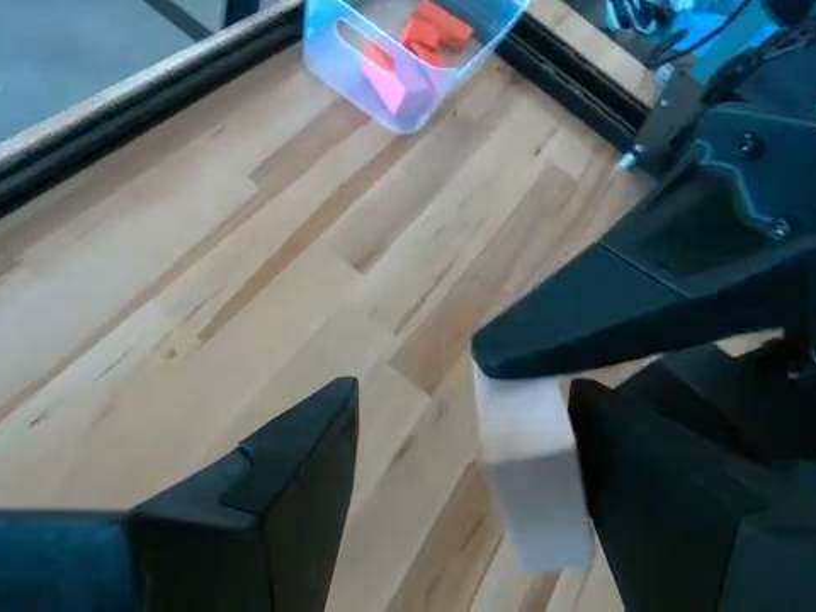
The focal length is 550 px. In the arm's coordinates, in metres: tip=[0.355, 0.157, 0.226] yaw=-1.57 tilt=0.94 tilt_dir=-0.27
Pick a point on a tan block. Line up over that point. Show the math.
Tan block: at (529, 468)
Spot straight below the gripper: (472, 407)
Gap right in the image ≈ 0.004 m
Gap up in the image ≈ -0.014 m
Image right, in the arm's axes = (cos(yaw), sin(yaw)) = (cos(-1.57), sin(-1.57)) = (0.001, -1.000)
Image up, in the arm's axes = (-sin(yaw), cos(yaw)) = (1.000, 0.001)
Move = gap right * image right + gap up * image up = 0.004 * (0.001, -1.000) + (-0.014) * (1.000, 0.001) = (-0.014, -0.004) m
Goal = tip + move = (0.355, 0.157) + (-0.014, -0.004) = (0.341, 0.153) m
Distance to move = sqrt((-0.014)^2 + (-0.004)^2) = 0.015 m
Lined up already (within 0.02 m)? 0.015 < 0.02, so yes
